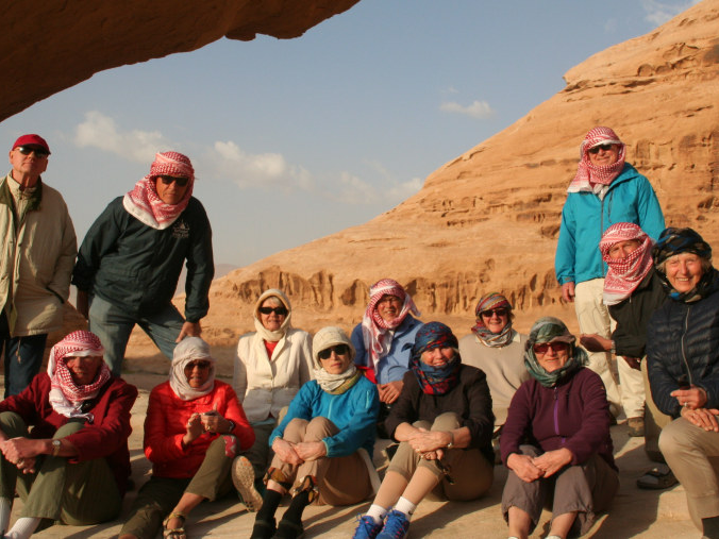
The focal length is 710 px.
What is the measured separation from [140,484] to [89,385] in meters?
0.94

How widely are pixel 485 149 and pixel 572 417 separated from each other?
578 inches

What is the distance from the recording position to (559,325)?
3.23 m

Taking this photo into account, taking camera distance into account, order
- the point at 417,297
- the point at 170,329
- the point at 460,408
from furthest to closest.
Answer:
the point at 417,297
the point at 170,329
the point at 460,408

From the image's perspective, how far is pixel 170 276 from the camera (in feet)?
14.3

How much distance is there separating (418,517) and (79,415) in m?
1.73

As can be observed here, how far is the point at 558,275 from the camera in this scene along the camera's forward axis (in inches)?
193

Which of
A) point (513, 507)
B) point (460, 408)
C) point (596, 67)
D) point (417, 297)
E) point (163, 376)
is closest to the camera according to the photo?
point (513, 507)

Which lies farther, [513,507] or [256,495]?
[256,495]

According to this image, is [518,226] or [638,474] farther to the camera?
[518,226]

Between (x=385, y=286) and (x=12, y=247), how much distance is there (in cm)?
225

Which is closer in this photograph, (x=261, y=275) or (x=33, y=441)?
(x=33, y=441)

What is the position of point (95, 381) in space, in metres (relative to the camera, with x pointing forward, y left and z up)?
(3.58, 1.33, -0.56)

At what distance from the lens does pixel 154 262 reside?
433cm

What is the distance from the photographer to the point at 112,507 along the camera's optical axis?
3.48 metres

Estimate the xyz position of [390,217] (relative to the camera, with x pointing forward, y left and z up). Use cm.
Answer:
(1629, -72, 120)

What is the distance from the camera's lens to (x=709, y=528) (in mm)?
2730

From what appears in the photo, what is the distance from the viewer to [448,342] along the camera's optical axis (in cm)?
348

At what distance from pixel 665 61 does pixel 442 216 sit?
6.58 m

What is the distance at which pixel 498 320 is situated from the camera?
4456 millimetres

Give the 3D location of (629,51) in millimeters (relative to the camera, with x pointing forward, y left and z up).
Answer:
(18037, -6902, 5579)

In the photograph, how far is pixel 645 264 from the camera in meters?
3.93

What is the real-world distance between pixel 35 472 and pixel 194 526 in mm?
777
